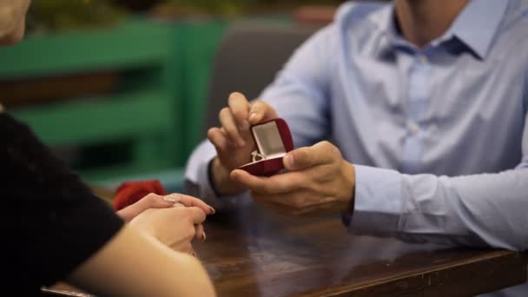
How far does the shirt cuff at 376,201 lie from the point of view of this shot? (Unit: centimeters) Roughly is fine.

176 centimeters

